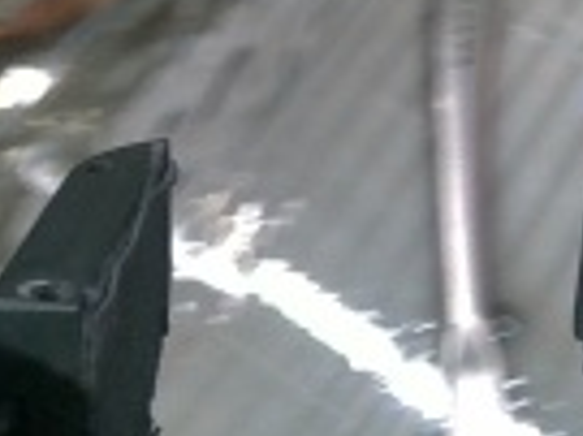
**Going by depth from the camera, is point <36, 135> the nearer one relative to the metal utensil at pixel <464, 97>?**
Yes

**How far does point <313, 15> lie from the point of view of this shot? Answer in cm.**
Close to 23.2 centimeters.

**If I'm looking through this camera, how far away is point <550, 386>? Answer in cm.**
Close to 20.0 centimeters.

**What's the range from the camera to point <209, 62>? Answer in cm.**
20.0 centimeters from the camera.

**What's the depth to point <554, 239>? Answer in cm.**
About 21.6 centimeters from the camera.

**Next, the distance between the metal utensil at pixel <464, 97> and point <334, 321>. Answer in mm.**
It comes to 64 millimeters.

